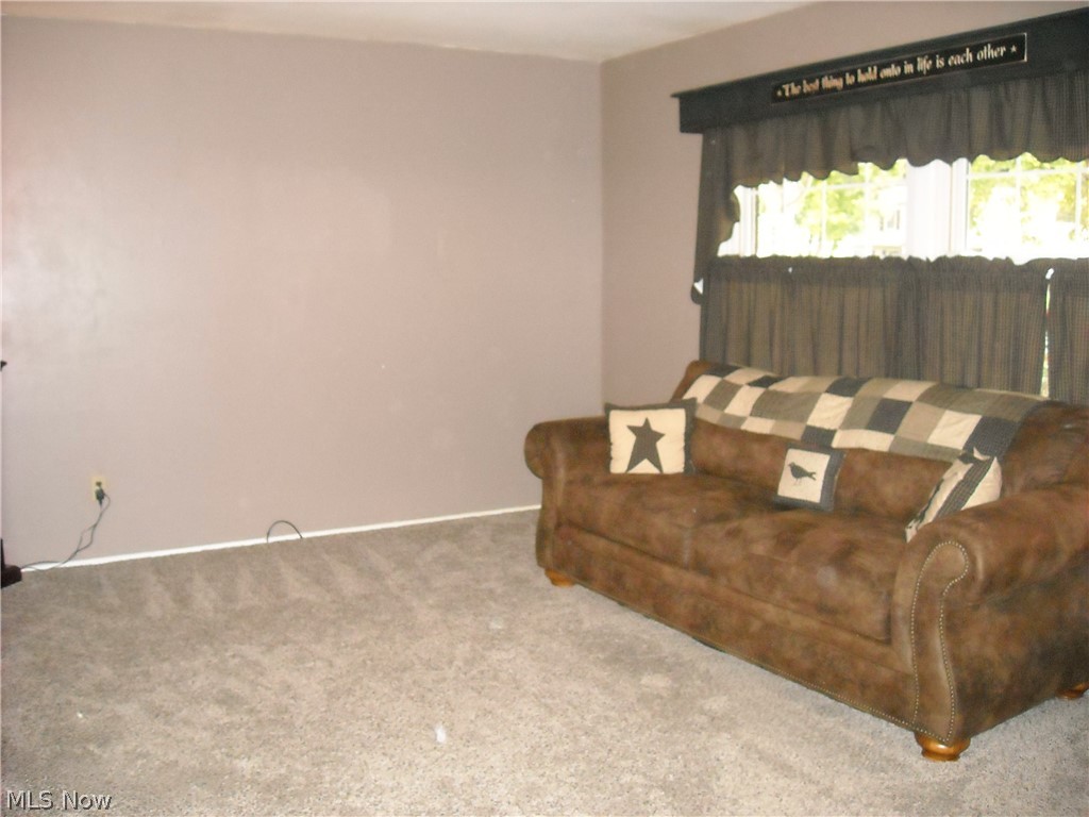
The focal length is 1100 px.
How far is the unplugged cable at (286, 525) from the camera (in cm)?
549.5
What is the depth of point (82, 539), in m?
4.971
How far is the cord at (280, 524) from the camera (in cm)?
549.5
